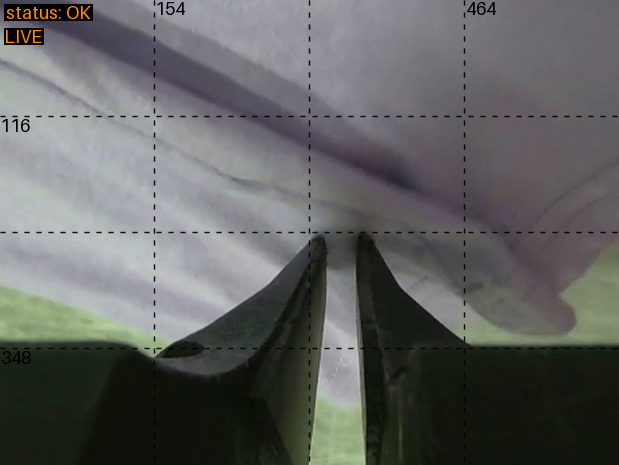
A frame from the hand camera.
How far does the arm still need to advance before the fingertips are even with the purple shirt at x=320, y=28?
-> 0.5 centimetres
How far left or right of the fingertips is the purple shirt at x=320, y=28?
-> Left 0.2 centimetres
